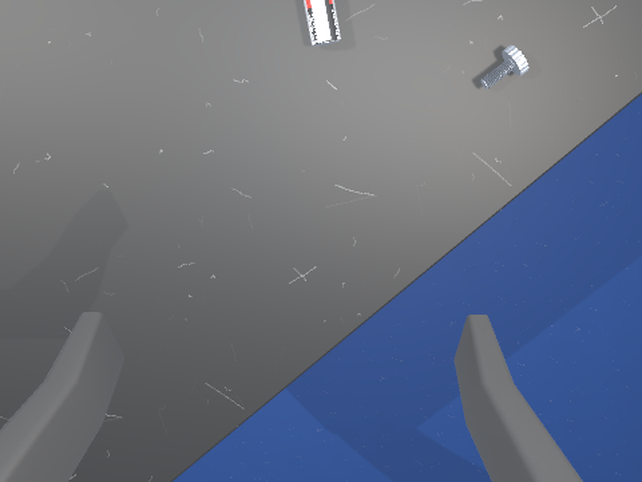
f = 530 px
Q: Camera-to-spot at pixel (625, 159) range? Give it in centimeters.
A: 114.9 centimeters
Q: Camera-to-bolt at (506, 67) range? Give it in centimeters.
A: 32.6 centimeters
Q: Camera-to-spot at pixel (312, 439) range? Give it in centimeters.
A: 135.0 centimeters
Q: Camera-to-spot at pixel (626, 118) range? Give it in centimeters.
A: 112.5 centimeters
